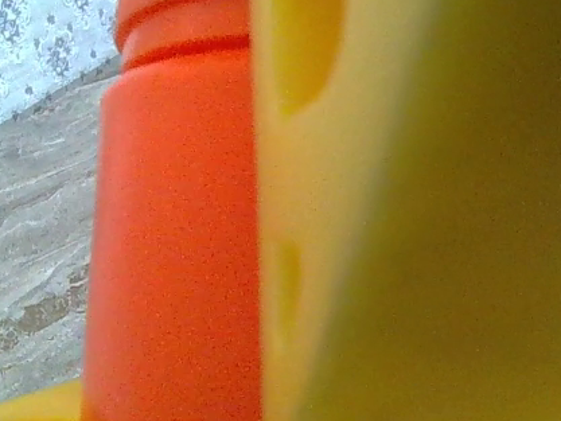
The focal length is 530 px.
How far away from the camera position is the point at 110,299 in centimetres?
5.2

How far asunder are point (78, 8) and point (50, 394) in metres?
0.677

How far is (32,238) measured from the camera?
449mm

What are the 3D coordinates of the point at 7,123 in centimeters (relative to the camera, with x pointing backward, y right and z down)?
(-59.1, -30.0, -9.7)

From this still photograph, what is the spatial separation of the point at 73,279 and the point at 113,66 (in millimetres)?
389

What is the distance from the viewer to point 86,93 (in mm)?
647

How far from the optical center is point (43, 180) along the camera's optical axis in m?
0.511

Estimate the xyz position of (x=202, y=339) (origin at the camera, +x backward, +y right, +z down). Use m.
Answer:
(-0.048, -0.007, 0.011)

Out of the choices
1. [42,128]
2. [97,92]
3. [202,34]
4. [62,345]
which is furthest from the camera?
[97,92]

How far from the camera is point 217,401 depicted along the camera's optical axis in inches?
1.87

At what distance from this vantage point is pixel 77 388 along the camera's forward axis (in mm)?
78

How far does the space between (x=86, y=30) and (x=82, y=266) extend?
38.7 centimetres

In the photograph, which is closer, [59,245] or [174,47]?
[174,47]

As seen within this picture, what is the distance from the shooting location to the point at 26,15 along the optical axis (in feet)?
1.921

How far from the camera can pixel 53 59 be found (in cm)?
64.0

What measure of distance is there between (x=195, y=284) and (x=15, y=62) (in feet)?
2.093

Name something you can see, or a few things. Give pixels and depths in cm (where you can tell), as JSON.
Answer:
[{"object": "big yellow block", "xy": [476, 203]}, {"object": "orange bottle", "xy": [172, 269], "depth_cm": 4.8}]

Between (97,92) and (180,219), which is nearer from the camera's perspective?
(180,219)
